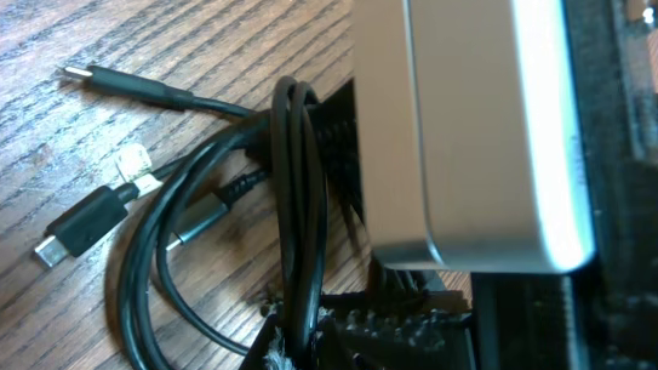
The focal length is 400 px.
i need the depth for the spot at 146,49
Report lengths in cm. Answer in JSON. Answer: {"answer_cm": 13.9}
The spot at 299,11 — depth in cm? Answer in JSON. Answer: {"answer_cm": 18.4}
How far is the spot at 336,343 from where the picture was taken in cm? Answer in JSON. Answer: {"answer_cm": 7.6}
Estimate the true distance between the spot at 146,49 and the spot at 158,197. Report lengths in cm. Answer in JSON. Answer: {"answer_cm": 5.4}
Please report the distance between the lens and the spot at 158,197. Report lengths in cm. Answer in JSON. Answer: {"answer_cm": 12.9}
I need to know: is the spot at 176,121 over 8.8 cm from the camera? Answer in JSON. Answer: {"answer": true}
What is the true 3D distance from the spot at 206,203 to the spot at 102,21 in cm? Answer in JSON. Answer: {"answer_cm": 7.1}
